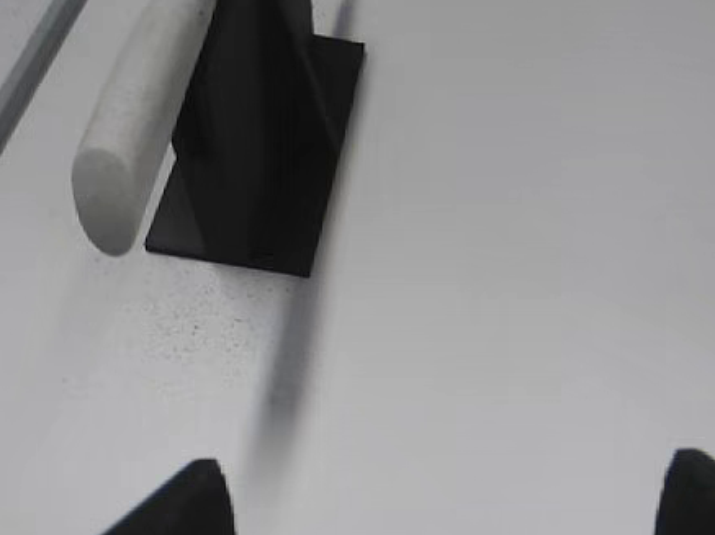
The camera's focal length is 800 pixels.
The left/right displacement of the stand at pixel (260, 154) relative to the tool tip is 8.2 centimeters left.
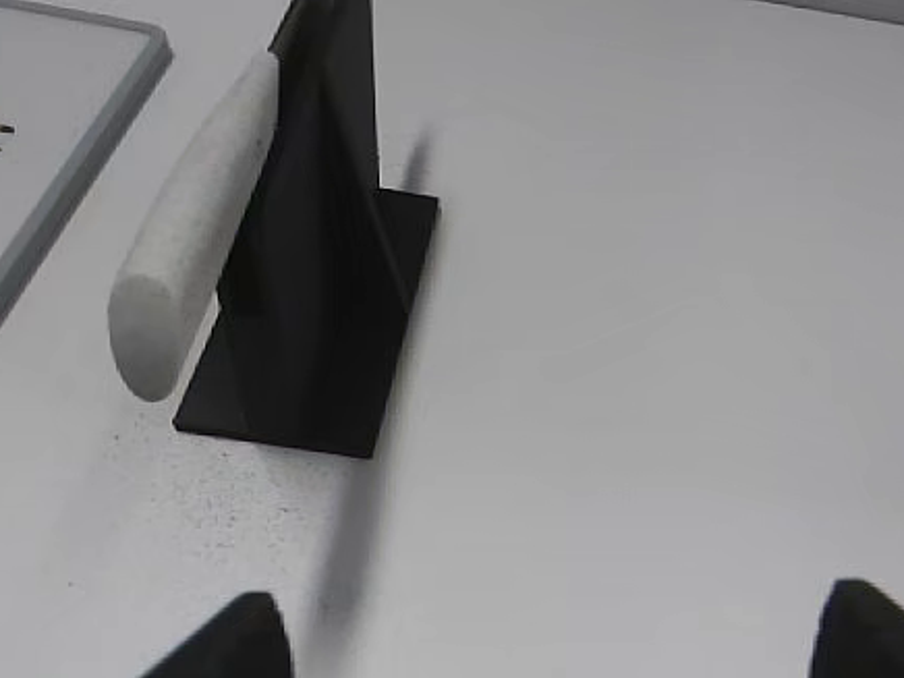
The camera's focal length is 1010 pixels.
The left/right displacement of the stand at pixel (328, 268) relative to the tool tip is 8.6 centimeters left.
